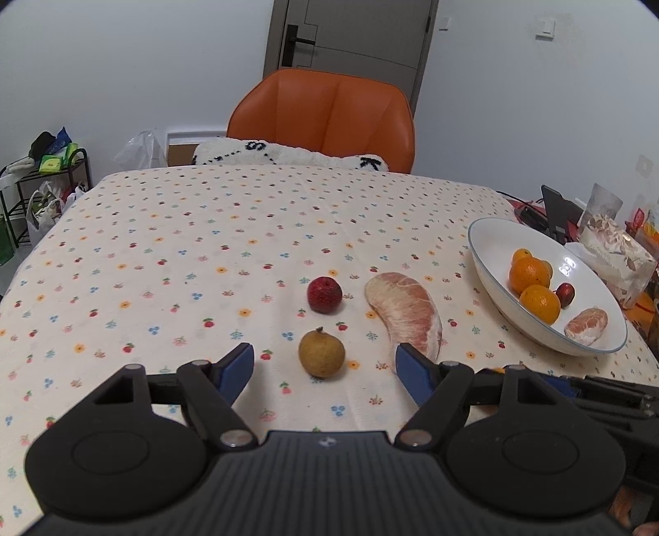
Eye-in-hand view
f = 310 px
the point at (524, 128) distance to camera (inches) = 35
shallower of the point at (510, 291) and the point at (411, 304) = point at (411, 304)
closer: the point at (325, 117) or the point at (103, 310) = point at (103, 310)
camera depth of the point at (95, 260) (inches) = 8
